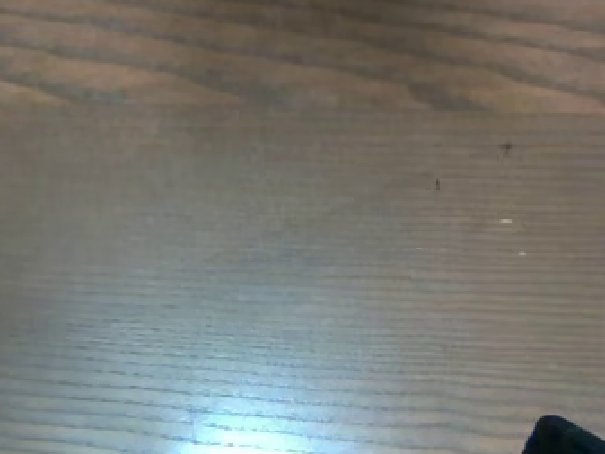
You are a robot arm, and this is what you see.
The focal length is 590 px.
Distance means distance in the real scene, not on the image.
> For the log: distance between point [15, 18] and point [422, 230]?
The distance is about 21.8 cm.
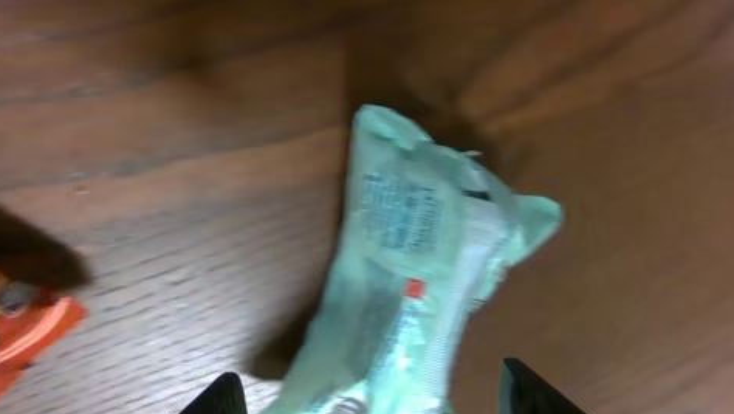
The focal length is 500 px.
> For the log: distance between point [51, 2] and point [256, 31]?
The distance is about 5.8 cm.
